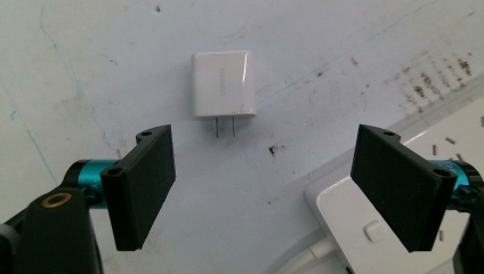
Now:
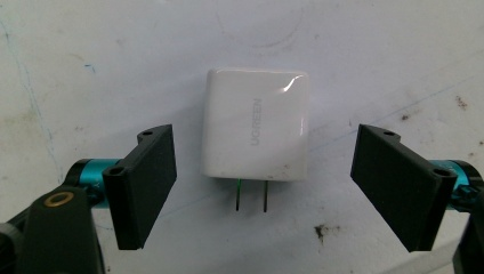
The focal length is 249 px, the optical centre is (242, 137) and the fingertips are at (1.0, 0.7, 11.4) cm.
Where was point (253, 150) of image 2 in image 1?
[222, 99]
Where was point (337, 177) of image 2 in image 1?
[280, 116]
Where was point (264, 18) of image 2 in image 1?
[225, 19]
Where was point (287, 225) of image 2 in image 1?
[251, 148]
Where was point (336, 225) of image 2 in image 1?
[281, 145]
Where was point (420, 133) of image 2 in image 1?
[330, 83]
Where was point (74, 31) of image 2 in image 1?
[100, 38]
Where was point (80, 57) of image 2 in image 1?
[106, 55]
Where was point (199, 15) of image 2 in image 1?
[182, 20]
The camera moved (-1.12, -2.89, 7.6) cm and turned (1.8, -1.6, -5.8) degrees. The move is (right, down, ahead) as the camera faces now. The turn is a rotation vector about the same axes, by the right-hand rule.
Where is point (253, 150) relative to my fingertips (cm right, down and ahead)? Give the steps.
Match in image 1: (222, 99)
Lens distortion: small
Without the rotation = (222, 99) rotated by (-1.8, 1.6, 5.8) degrees = (233, 106)
Disparity in y = 106 − 150 = -44 px
Pixels from centre = 106 − 137 = -31 px
Depth = (focal length × move down − pixels from centre × move ahead) / disparity = (249 × (-2.89) − (-31) × 7.6) / (-44) = (-719.61 − (-235.6)) / (-44) = -484.01 / (-44) = 11.0 cm
Right of the camera = (x − centre x) × depth / focal length = (253 − 242) × 11.0 / 249 = 0.5 cm
Down from the camera = (y − centre y) × depth / focal length = (150 − 137) × 11.0 / 249 = 0.6 cm
From the fingertips = (right, down, depth) − fingertips = (0.5, 0.6, 11.0) − (1.0, 0.7, 11.4) = (-0.5, -0.1, -0.4) cm
Between the fingers? yes
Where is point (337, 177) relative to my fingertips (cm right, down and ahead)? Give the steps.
Match in image 1: (280, 116)
Lens distortion: small
Without the rotation = (280, 116) rotated by (-1.8, 1.6, 5.8) degrees = (289, 128)
Disparity in y = 128 − 177 = -49 px
Pixels from centre = 128 − 137 = -9 px
Depth = (focal length × move down − pixels from centre × move ahead) / disparity = (249 × (-2.89) − (-9) × 7.6) / (-49) = (-719.61 − (-68.4)) / (-49) = -651.21 / (-49) = 13.3 cm
Right of the camera = (x − centre x) × depth / focal length = (337 − 242) × 13.3 / 249 = 5.1 cm
Down from the camera = (y − centre y) × depth / focal length = (177 − 137) × 13.3 / 249 = 2.1 cm
From the fingertips = (right, down, depth) − fingertips = (5.1, 2.1, 13.3) − (1.0, 0.7, 11.4) = (4.1, 1.4, 1.9) cm
Between the fingers? no
